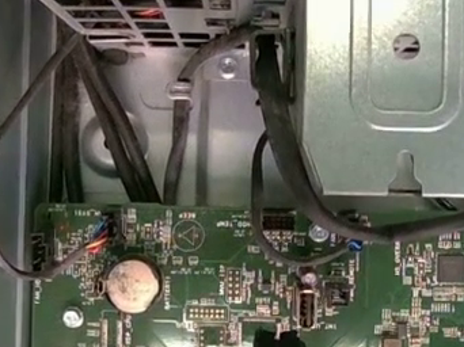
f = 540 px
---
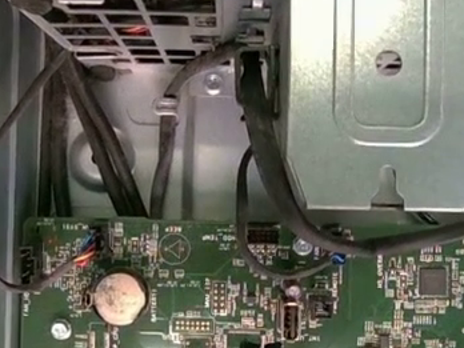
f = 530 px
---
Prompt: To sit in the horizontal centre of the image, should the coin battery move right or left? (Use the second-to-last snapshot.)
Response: right

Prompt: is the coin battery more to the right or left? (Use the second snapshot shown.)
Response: left

